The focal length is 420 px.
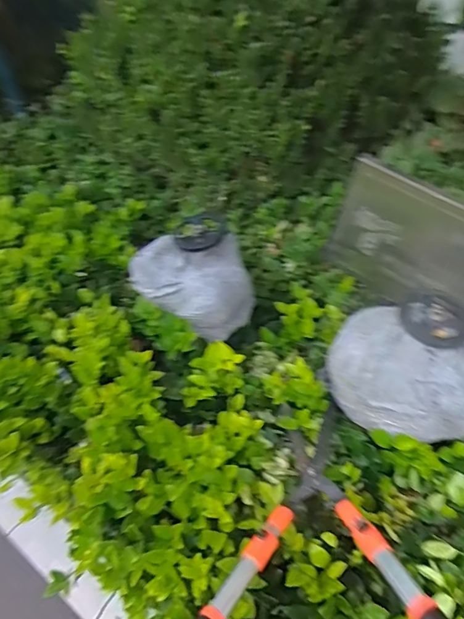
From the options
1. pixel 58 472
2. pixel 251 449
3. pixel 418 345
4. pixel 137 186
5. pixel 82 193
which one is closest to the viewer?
pixel 418 345

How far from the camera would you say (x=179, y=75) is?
128.0 cm

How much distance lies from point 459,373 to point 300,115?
2.828 ft

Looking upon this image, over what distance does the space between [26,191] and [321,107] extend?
3.610ft

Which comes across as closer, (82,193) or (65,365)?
(65,365)

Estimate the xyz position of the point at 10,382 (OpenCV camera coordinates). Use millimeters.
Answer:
(-515, 169, 975)

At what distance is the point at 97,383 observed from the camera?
97.4cm

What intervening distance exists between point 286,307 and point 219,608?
2.178 ft

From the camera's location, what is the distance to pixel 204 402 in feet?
3.28

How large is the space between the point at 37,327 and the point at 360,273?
84.7 centimetres

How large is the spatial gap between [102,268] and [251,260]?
469 mm

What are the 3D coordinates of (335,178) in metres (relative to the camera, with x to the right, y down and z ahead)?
(0.342, -0.434, 1.384)

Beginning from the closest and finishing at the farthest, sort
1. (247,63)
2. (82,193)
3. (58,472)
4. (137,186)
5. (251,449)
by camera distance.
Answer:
(251,449), (58,472), (247,63), (82,193), (137,186)

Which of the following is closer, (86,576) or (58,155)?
(86,576)

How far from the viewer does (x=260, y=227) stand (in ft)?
4.56

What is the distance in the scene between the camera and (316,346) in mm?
1071

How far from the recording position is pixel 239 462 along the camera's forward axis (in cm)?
87.4

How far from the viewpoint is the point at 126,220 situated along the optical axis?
1486 mm

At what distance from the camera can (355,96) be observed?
1.21 meters

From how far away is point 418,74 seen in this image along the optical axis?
1.35 meters

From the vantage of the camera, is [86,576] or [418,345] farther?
[86,576]

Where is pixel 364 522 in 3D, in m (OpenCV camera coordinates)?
(0.208, 0.335, 0.659)

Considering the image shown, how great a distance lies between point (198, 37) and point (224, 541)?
1312 millimetres
